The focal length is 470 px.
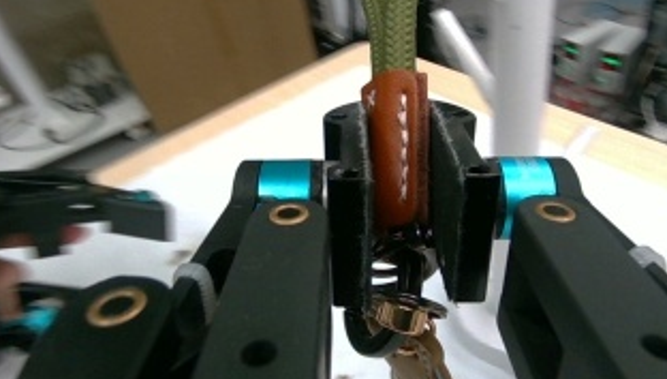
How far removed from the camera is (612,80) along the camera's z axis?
141.0 centimetres

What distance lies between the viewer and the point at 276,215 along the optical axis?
0.245 feet

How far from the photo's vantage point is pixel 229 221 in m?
0.084

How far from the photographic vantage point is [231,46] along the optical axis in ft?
5.686

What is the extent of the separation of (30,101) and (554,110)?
2366 mm

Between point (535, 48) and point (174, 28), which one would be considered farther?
point (174, 28)

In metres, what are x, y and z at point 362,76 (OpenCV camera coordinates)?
(0.034, -0.133, 0.537)

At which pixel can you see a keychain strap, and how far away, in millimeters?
(392, 73), 99 millimeters

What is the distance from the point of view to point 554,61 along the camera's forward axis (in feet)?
5.204

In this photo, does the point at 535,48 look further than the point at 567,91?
No

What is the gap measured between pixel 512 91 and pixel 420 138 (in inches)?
3.45

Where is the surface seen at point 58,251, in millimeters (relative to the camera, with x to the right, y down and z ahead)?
(-159, 36, 279)

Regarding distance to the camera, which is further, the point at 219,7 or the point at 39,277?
the point at 219,7

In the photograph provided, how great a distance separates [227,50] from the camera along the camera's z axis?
5.692 ft

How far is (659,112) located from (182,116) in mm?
1609

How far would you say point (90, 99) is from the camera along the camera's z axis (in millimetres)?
2141

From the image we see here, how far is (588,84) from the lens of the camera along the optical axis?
1.504 meters

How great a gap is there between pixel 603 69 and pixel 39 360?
1.687 metres
